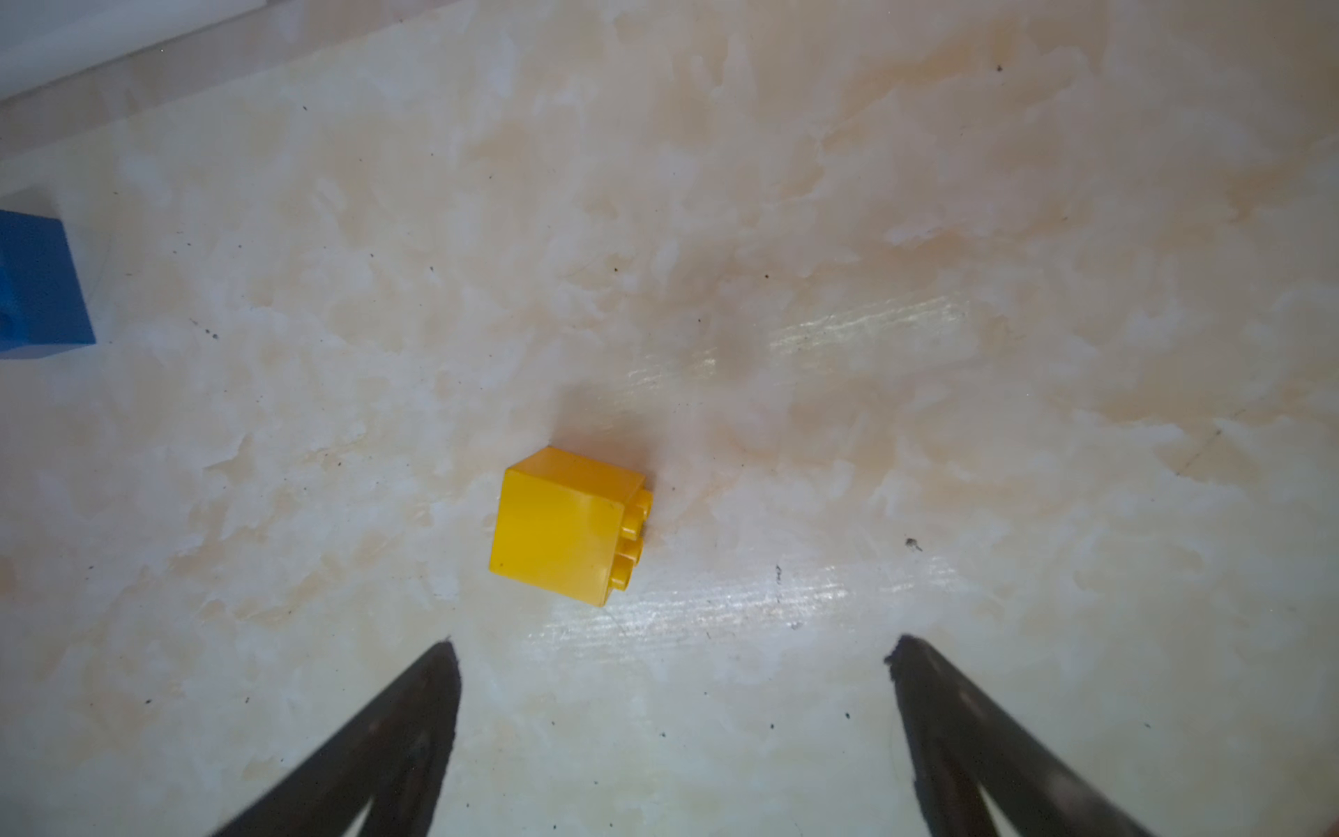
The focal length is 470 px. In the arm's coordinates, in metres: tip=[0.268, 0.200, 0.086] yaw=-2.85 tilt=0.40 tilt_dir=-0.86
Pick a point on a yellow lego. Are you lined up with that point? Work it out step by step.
Yellow lego: at (574, 507)
Going straight down, the gripper lands at: (705, 528)
Error right in the picture ~ -0.036 m
Error up in the picture ~ 0.016 m
Picture right, in the arm's axes = (cos(yaw), sin(yaw)) = (cos(-2.85), sin(-2.85)) = (-0.958, -0.287)
Picture up, in the arm's axes = (-sin(yaw), cos(yaw)) = (0.287, -0.958)
Move = error right * picture right + error up * picture up = -0.036 * (-0.958, -0.287) + 0.016 * (0.287, -0.958) = (0.039, -0.005) m
Goal = tip + move = (0.268, 0.200) + (0.039, -0.005) = (0.307, 0.195) m
Distance to move = sqrt(0.039**2 + (-0.005)**2) = 0.039 m
Lined up (within 0.02 m)? 0.039 >= 0.02, so no
